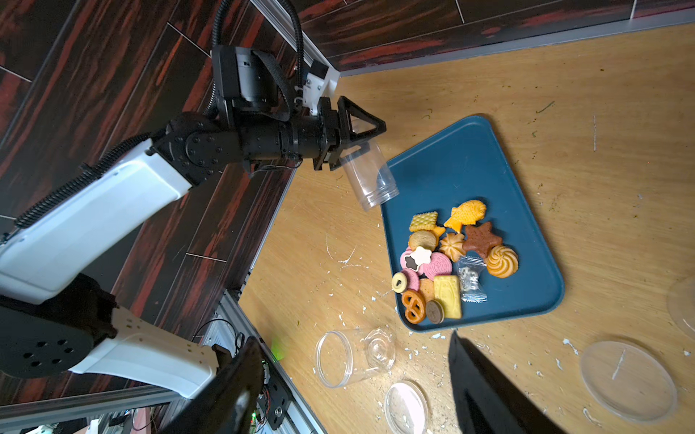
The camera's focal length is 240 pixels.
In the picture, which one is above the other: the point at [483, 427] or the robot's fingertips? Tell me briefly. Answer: In the picture, the robot's fingertips are above the point at [483, 427].
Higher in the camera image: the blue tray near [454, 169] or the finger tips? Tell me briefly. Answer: In the camera image, the blue tray near [454, 169] appears higher than the finger tips.
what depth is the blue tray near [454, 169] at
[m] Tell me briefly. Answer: Maybe 0.423 m.
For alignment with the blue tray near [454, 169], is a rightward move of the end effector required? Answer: yes
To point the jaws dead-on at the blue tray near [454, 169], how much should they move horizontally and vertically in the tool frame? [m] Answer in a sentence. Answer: The gripper should go 0.176 m right and 0.035 m down.
